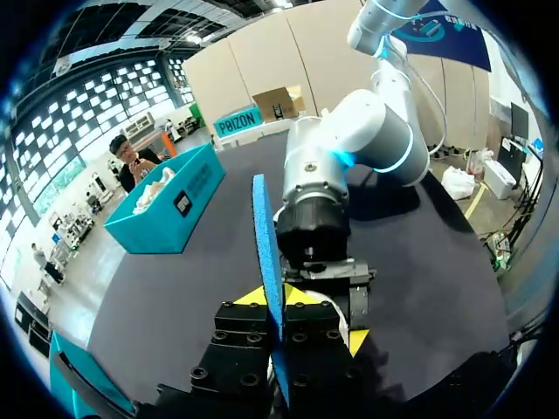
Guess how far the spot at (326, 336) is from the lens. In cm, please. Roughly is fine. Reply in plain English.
Seen from the camera, the spot at (326, 336) lies at a depth of 7 centimeters.
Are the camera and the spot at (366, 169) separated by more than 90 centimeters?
No.
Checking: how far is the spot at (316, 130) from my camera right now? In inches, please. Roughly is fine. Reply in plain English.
The estimated depth of the spot at (316, 130) from the camera is 11 inches.
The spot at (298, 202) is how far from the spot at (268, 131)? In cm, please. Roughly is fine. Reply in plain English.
Straight-line distance, the spot at (268, 131) to the spot at (298, 202): 131 centimeters.
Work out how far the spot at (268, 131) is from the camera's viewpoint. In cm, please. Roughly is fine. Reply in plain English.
Measured from the camera, the spot at (268, 131) is 136 centimeters away.
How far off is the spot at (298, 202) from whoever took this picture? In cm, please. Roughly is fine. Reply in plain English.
The estimated depth of the spot at (298, 202) from the camera is 23 centimeters.
